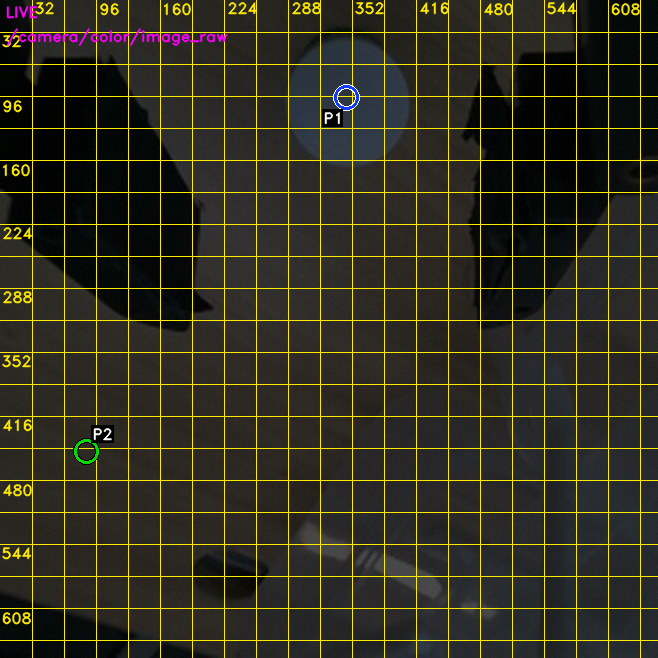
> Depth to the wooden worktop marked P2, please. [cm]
32 centimetres
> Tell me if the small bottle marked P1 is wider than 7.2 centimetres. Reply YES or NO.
NO
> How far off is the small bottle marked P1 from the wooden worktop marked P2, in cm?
25 centimetres
